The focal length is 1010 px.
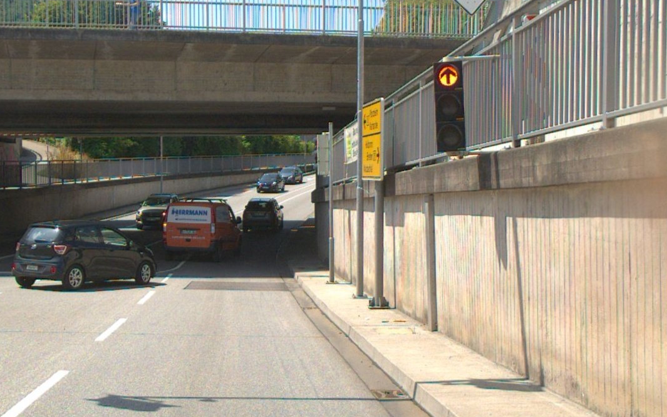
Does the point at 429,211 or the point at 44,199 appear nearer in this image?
the point at 429,211

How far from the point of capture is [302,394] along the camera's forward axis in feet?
31.2

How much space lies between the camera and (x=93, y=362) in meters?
11.1

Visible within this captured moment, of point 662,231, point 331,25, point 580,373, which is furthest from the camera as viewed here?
point 331,25

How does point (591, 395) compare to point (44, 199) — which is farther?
point (44, 199)

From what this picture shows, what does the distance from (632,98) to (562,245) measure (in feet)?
5.26

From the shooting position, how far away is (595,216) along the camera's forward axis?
7840 millimetres

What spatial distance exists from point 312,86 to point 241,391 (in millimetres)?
23691

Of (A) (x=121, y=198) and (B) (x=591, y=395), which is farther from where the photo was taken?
(A) (x=121, y=198)

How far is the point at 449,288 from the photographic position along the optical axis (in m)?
13.1

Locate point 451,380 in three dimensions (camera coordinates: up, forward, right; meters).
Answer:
(-1.52, 9.49, 1.09)

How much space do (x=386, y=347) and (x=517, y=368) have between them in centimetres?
228

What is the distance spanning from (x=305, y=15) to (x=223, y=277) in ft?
26.2

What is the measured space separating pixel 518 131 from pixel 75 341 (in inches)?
254

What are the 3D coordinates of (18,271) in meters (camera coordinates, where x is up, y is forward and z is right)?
(-1.31, 21.55, -6.85)

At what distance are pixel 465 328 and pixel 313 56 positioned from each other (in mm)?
19826

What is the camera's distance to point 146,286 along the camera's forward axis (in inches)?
912

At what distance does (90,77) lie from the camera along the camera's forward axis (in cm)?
3065

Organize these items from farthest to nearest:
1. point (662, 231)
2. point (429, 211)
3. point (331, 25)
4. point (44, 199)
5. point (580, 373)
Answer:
1. point (44, 199)
2. point (331, 25)
3. point (429, 211)
4. point (580, 373)
5. point (662, 231)

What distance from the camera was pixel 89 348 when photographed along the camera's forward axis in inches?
486

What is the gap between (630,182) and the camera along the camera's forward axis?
23.4 ft

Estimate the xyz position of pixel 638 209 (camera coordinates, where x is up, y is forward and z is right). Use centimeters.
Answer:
(-1, 704, 206)

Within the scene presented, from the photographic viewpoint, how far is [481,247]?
445 inches
